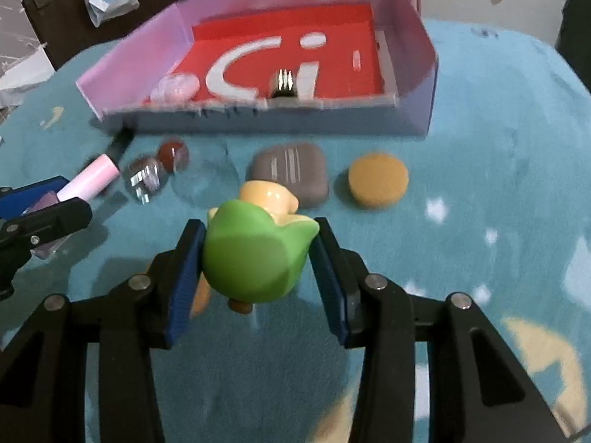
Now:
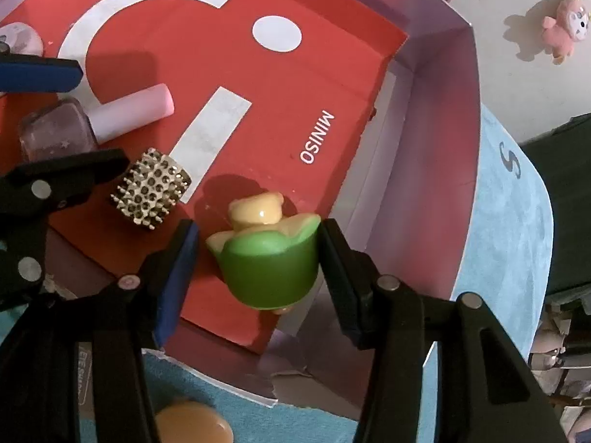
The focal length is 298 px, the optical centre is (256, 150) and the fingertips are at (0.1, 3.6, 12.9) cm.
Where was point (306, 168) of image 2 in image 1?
[359, 71]
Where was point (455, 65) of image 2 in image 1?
[400, 5]
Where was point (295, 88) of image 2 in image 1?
[335, 52]
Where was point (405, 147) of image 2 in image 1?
[406, 52]
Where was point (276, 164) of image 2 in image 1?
[345, 75]
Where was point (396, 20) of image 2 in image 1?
[364, 3]
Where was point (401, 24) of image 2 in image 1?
[367, 3]
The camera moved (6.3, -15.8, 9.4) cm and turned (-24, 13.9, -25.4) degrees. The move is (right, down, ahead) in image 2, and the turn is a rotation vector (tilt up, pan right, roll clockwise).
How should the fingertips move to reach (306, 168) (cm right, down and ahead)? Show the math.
Match in image 1: (359, 71)
Lens distortion: small
Without the rotation = (359, 71) rotated by (24, -13.9, 25.4) degrees = (351, -25)
Shift in y = -25 - 168 = -193 px
Pixels from centre = -25 - 150 = -175 px
Depth = (focal length * move down - pixels from centre * move ahead) / shift = (298 * (-15.8) - (-175) * 9.4) / (-193) = (-4708.4 - (-1645)) / (-193) = -3063.4 / (-193) = 15.9 cm
Right of the camera = (x - centre x) * depth / focal length = (306 - 256) * 15.9 / 298 = 2.7 cm
Down from the camera = (y - centre y) * depth / focal length = (168 - 150) * 15.9 / 298 = 1.0 cm
From the fingertips = (right, down, depth) - fingertips = (2.7, 1.0, 15.9) - (0.1, 3.6, 12.9) = (2.6, -2.6, 3.0) cm
Would the fingertips close on that exact spot? no
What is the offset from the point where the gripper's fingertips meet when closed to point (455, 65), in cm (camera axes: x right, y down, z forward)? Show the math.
Match in image 1: (400, 5)
Lens distortion: too large to triangulate
Depth: about 14.8 cm
Right of the camera: about 12.3 cm
Down from the camera: about -5.3 cm
From the fingertips = (right, down, depth) - fingertips = (12.3, -5.3, 14.8) - (0.1, 3.6, 12.9) = (12.2, -8.9, 1.9) cm
Would the fingertips close on that exact spot? no
